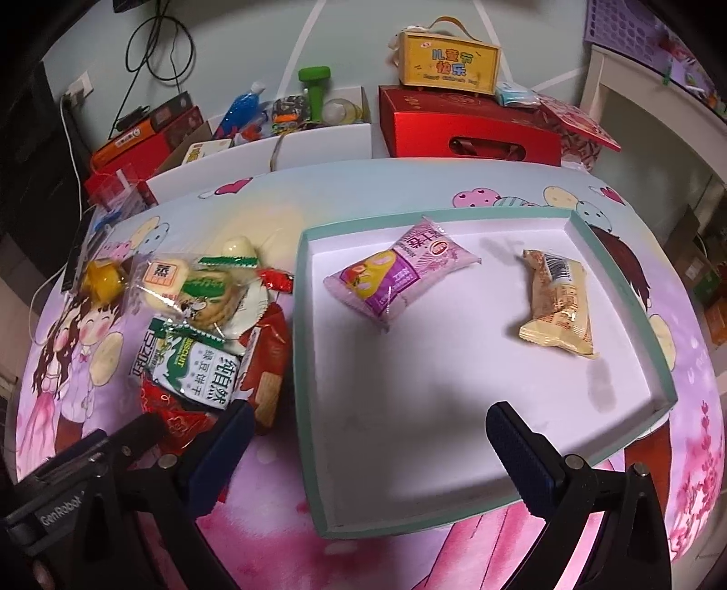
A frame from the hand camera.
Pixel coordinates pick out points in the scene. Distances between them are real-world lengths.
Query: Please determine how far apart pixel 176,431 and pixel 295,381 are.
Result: Approximately 8.8cm.
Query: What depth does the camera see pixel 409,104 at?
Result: It's roughly 37.6cm from the lens.
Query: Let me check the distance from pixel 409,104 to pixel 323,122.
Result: Roughly 15.5cm.
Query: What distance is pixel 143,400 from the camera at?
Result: Depth: 13.6cm.
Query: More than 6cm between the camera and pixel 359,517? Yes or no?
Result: yes
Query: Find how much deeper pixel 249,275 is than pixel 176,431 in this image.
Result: 7.8cm behind.
